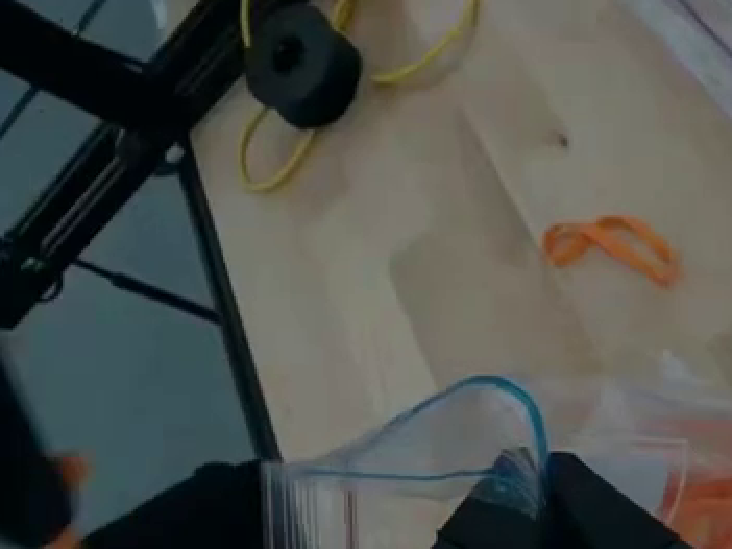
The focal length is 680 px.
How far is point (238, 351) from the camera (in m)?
0.458
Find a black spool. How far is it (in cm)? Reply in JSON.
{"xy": [303, 63], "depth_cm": 41.9}
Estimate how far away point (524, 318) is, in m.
0.343
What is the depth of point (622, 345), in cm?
31.2
